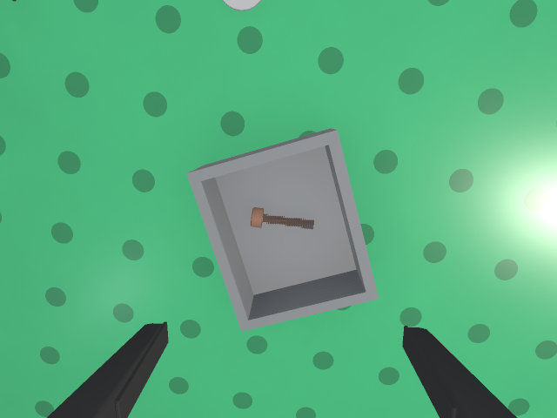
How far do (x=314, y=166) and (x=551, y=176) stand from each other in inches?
5.25

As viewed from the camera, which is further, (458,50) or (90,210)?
(90,210)

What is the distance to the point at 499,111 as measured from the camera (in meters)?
0.197

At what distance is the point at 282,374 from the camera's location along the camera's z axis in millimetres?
242

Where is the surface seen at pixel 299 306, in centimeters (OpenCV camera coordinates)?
(1.1, 5.3, 19.5)

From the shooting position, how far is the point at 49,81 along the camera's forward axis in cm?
20.2

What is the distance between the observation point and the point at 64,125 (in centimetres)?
20.8

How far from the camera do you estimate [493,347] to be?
231mm

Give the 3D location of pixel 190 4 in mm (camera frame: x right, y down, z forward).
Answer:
(-46, -107, 190)

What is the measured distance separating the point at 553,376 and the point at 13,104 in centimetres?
37.0

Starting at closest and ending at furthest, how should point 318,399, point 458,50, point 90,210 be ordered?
point 458,50 < point 90,210 < point 318,399

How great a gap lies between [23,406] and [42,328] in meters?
0.066

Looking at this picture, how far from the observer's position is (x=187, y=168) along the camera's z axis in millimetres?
211

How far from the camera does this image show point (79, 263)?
8.98 inches

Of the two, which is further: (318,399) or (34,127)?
(318,399)

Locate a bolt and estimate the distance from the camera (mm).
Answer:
[277, 219], 205 mm

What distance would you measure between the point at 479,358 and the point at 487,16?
20.2cm

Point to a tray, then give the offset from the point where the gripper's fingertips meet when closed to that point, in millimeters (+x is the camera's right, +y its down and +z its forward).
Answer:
(286, 254), offset (3, -9, 111)

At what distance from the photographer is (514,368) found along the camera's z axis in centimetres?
23.4
